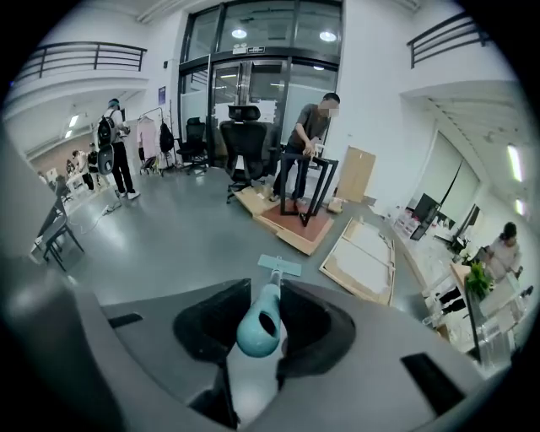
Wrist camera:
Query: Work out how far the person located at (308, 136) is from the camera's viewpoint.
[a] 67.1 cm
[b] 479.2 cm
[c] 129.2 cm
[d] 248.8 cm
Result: c
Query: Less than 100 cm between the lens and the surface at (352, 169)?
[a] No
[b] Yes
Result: a
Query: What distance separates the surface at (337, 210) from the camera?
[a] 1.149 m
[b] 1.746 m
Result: b
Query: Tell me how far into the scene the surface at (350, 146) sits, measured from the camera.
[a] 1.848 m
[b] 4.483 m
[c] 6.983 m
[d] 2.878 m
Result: a
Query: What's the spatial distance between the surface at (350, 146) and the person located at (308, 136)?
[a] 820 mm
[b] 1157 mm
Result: b
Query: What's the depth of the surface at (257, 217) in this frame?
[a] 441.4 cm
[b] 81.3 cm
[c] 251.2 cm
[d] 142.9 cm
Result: d
